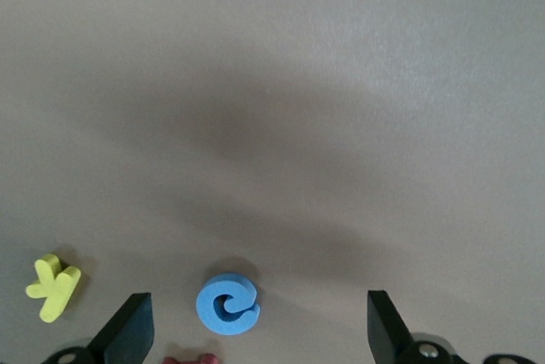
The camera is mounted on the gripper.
Are the gripper fingertips closer than 5 centimeters to the yellow letter at (54, 287)?

No

